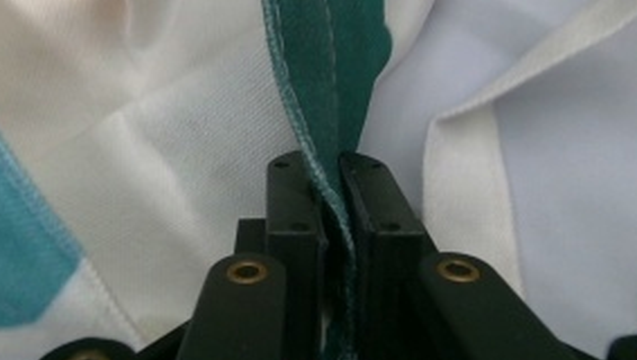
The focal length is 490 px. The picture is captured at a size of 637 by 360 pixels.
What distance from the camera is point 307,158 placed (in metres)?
0.09

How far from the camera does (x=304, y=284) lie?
0.08 meters

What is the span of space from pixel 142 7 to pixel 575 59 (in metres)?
0.12

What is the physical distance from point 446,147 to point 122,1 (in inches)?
3.41

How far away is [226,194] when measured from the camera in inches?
4.04

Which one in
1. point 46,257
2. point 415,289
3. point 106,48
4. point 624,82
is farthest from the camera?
point 624,82

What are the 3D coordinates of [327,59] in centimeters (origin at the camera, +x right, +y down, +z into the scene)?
(0.2, -2.3, 9.2)

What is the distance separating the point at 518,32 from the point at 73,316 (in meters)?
0.14

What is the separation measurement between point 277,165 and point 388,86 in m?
0.06

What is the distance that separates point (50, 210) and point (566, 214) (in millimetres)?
117

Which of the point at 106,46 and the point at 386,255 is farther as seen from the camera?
the point at 106,46

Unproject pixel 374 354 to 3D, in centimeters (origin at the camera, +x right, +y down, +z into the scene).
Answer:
(0.9, 2.7, 7.8)

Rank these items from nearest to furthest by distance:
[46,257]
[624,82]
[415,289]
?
1. [415,289]
2. [46,257]
3. [624,82]

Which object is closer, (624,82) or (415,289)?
(415,289)

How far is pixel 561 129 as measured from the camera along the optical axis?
0.13 m

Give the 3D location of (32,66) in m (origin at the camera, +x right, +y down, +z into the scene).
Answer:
(-0.066, -0.026, 0.108)

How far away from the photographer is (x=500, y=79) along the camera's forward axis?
140 mm

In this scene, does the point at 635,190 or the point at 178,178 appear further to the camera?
the point at 635,190

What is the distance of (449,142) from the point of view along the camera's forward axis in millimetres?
112

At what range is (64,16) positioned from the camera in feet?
0.36

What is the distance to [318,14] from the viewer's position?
87 mm

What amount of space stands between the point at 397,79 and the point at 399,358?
86 millimetres

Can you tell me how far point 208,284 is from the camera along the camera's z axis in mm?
66
